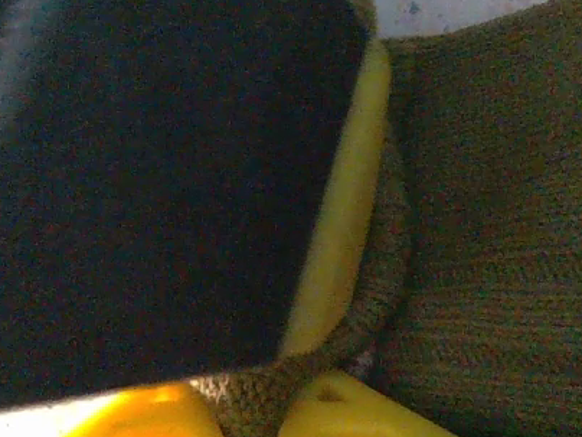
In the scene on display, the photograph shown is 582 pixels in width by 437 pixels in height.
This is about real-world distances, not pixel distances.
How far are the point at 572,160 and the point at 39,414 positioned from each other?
0.485ft

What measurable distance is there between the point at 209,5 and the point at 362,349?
63mm

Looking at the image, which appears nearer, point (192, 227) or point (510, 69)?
point (192, 227)

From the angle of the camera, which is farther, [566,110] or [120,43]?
[566,110]

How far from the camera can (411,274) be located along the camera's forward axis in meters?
0.095

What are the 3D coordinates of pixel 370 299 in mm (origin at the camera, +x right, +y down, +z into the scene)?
(12, 12, 89)

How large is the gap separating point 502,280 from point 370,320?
2.0cm

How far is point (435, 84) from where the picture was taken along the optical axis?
9.9cm

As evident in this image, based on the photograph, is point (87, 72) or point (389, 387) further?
point (389, 387)

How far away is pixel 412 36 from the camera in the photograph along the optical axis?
0.104 m

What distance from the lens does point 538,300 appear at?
8.2 cm

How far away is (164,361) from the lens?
0.157 feet

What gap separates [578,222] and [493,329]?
0.063ft

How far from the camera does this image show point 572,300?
0.263 feet

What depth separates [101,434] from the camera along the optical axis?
0.228 ft

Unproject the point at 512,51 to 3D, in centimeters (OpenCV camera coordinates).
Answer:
(3.6, -2.7, 9.2)

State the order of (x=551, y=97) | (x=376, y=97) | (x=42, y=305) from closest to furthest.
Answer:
(x=42, y=305)
(x=376, y=97)
(x=551, y=97)

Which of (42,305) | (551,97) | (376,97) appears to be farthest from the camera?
(551,97)

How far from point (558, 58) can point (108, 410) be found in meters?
0.084

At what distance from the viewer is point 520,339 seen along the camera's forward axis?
8.2cm

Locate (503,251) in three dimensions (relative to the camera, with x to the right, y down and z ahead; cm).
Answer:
(3.2, 0.5, 8.7)

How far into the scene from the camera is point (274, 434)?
7.2cm
